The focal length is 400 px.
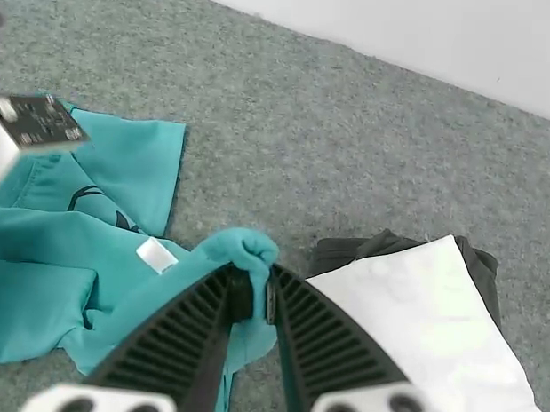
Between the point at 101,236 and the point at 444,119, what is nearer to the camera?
the point at 101,236

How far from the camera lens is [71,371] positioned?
0.272 metres

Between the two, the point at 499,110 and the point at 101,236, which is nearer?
the point at 101,236

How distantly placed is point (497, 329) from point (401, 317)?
9.2cm

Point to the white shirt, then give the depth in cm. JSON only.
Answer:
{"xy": [410, 320], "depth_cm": 30.9}

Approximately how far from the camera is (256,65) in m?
0.429

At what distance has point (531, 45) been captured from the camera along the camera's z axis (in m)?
0.433

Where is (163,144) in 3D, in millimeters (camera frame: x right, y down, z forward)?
(-100, -55, 358)

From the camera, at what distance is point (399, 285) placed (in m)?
0.319

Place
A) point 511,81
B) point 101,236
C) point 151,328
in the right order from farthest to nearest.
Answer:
point 511,81, point 101,236, point 151,328

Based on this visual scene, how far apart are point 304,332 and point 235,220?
25.1 centimetres

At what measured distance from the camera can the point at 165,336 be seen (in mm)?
94

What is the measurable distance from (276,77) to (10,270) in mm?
299

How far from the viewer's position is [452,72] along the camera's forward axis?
0.481 meters

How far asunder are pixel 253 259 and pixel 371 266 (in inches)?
8.33

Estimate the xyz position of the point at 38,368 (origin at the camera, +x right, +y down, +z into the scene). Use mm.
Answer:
(-157, 108, 268)

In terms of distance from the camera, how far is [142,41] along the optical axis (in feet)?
1.338

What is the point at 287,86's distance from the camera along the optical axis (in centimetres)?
42.7
